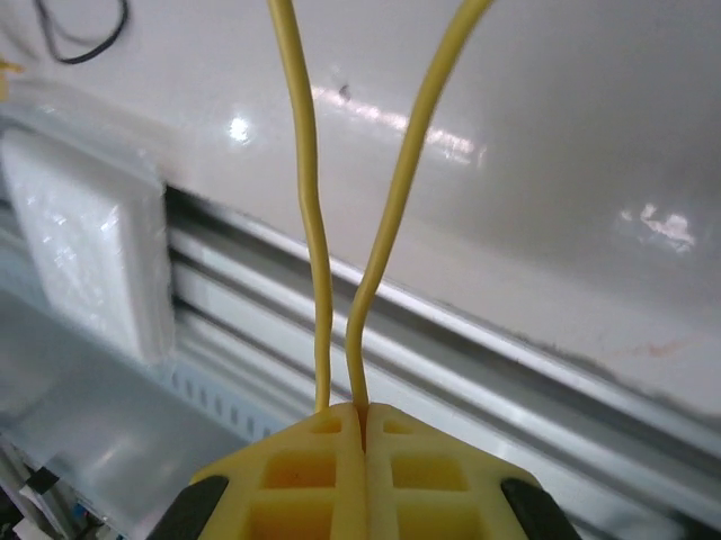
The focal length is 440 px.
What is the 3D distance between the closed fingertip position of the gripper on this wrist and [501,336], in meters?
0.061

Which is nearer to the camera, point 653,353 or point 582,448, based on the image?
point 653,353

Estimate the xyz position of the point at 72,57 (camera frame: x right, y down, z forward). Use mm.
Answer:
(-102, -76, 156)

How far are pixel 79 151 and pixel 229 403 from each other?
5.58 inches

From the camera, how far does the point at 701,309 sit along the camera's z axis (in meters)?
0.103

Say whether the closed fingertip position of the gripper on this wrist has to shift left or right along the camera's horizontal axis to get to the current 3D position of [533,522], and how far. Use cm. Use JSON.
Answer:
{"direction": "right", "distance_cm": 2.0}

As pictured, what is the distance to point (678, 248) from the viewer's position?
99 millimetres

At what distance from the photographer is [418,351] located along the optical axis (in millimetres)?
153

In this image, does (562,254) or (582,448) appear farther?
(582,448)

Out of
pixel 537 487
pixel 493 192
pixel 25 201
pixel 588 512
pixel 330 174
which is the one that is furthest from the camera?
pixel 25 201

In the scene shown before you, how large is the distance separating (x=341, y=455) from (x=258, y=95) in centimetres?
10.4

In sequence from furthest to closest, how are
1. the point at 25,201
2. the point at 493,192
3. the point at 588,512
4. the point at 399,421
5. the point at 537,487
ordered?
1. the point at 25,201
2. the point at 588,512
3. the point at 493,192
4. the point at 399,421
5. the point at 537,487

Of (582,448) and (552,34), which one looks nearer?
(552,34)

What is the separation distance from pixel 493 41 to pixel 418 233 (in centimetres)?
5.3

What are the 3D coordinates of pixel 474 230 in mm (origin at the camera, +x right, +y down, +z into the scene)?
(32, -11, 120)

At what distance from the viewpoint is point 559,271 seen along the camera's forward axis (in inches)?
4.53

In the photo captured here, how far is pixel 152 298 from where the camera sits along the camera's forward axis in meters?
0.196

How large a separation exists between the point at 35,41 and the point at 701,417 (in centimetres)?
24.8

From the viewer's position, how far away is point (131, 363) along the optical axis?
0.276 m

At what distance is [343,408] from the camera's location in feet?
0.286

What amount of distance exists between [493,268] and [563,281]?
0.018m

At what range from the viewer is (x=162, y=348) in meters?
0.215

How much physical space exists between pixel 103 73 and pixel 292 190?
8.2cm

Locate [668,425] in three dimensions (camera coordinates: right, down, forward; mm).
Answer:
(88, 44, 124)

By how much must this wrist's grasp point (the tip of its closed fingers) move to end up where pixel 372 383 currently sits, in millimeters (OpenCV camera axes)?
(4, 11, 80)

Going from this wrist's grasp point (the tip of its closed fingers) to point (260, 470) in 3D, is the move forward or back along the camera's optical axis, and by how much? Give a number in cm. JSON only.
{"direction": "back", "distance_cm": 2.8}

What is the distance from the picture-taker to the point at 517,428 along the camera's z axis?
0.496 ft
